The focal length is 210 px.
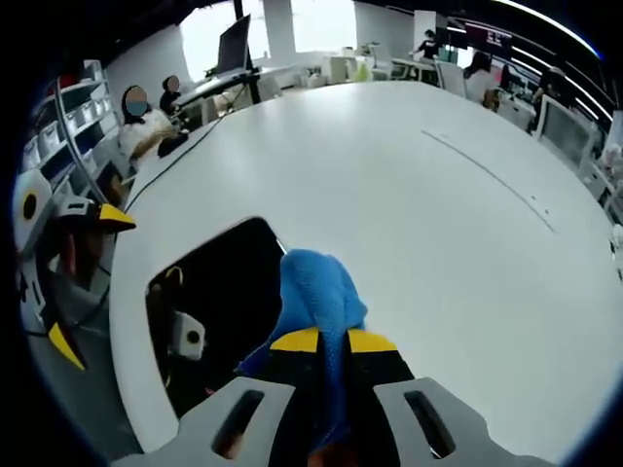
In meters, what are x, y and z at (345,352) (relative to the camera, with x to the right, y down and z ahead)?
(0.010, 0.056, 0.090)

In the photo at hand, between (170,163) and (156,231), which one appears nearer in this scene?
(156,231)

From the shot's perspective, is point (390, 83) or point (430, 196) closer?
point (430, 196)

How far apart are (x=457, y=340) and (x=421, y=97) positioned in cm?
67.3

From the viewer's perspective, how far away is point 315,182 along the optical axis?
0.233 metres

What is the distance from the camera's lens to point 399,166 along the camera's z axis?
244 mm

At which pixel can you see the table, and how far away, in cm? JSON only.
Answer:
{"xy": [467, 225], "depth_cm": 18.0}

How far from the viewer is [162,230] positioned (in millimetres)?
213

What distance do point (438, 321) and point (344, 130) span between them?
0.314 metres

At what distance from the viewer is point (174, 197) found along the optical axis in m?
0.254

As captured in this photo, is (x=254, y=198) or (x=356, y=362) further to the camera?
(x=254, y=198)

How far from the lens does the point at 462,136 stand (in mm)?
311

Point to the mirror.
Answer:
[224, 282]

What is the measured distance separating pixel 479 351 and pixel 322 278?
13.8 cm

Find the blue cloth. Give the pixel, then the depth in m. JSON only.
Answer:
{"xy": [316, 293], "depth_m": 0.113}

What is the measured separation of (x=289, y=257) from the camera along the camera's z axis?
5.22 inches

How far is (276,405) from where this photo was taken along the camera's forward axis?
0.047 m

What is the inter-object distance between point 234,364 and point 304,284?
8.3 cm

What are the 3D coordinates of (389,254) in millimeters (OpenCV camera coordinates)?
(56, 13, 169)

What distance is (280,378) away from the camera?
62 mm
